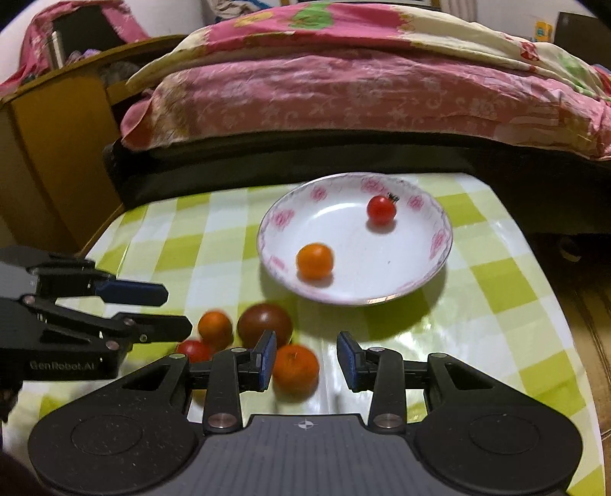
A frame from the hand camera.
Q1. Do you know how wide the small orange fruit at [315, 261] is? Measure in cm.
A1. My estimate is 3 centimeters.

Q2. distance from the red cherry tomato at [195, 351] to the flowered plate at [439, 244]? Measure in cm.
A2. roughly 23 centimeters

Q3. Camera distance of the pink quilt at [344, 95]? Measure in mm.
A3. The camera is 302 millimeters from the pink quilt at [344, 95].

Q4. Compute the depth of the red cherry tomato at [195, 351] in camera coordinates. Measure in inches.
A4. 8 inches, roughly.

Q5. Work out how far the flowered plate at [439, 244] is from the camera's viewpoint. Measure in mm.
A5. About 234 millimeters.

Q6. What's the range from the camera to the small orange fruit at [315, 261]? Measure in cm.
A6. The small orange fruit at [315, 261] sits about 24 centimeters away.

